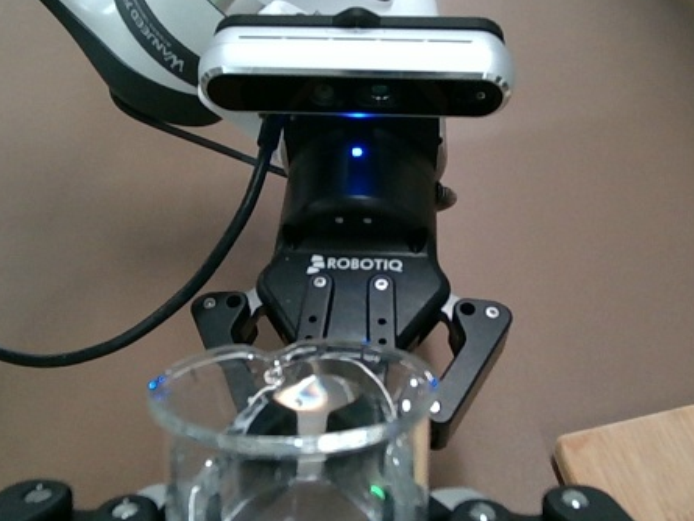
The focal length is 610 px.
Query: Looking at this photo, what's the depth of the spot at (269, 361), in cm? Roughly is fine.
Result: 16 cm
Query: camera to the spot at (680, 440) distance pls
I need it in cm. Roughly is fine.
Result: 31 cm
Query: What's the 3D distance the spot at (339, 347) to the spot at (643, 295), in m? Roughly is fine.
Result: 0.31 m
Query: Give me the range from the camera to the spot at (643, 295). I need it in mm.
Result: 394 mm
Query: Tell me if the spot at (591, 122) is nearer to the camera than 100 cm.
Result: yes
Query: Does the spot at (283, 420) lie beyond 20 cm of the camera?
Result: no
